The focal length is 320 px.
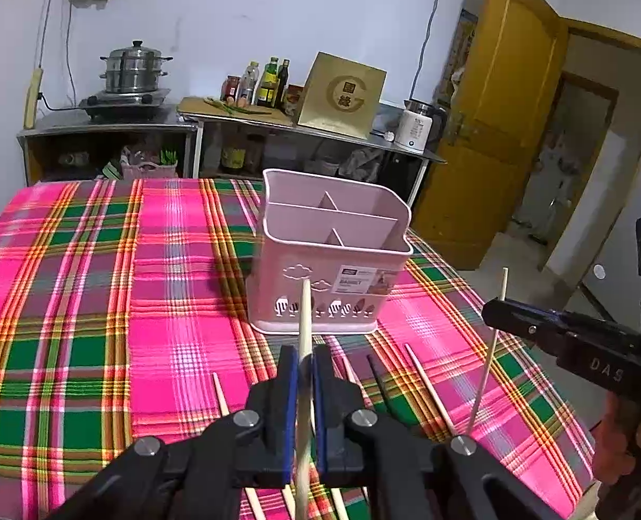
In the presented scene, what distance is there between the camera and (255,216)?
51.3cm

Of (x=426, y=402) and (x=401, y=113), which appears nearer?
(x=426, y=402)

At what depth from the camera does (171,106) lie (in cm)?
115.9

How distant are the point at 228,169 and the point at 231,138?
155mm

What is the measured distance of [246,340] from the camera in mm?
301

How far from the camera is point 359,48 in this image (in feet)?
4.566

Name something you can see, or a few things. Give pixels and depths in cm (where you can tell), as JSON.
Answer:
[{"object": "pink basket", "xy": [333, 272], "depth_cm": 29.4}, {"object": "yellow door", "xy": [495, 121], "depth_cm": 143.9}, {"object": "slim pale wooden chopstick", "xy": [303, 315]}, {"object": "tablecloth", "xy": [46, 330], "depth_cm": 22.6}]

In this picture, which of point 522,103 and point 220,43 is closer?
point 220,43

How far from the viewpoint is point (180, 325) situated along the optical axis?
292 millimetres

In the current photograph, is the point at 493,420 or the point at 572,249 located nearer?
the point at 493,420

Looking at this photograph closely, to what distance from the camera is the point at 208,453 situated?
0.204 feet

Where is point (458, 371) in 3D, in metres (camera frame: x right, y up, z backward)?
(0.163, -0.128, -0.336)

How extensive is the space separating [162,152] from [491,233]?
2.020 metres

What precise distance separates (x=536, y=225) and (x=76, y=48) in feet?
15.117

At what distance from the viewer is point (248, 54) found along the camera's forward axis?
1270 mm

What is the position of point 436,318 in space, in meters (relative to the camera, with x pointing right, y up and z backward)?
(0.157, -0.078, -0.408)

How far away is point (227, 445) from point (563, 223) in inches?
134.84

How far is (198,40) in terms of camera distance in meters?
1.154
